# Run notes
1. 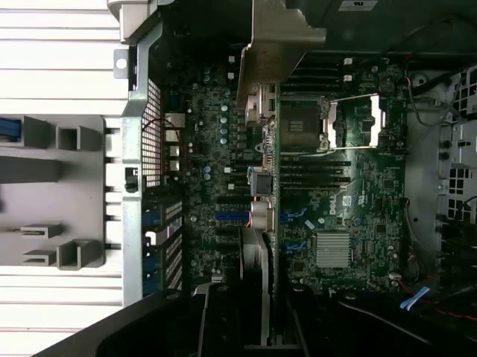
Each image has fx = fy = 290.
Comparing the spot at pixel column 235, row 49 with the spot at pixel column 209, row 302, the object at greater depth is the spot at pixel column 235, row 49.
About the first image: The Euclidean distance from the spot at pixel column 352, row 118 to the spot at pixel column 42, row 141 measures 40.8 cm.
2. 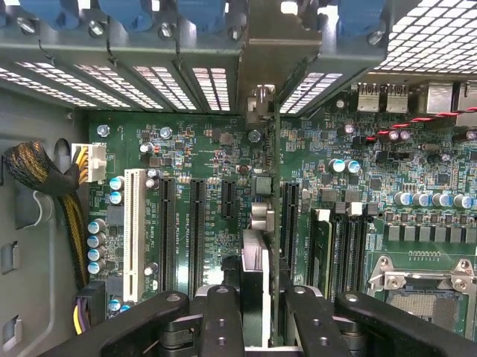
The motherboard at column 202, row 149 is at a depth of 19.6 cm.
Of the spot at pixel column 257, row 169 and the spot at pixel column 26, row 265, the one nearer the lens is the spot at pixel column 26, row 265.
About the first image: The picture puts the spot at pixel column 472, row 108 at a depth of 34.8 cm.
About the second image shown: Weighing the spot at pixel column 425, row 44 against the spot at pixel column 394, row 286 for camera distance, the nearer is the spot at pixel column 425, row 44.
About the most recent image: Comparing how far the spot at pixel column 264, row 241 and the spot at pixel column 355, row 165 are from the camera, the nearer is the spot at pixel column 264, row 241.
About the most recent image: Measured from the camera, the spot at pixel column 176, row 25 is 8.4 cm away.
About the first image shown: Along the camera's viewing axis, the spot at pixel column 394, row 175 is 37.9 cm out.
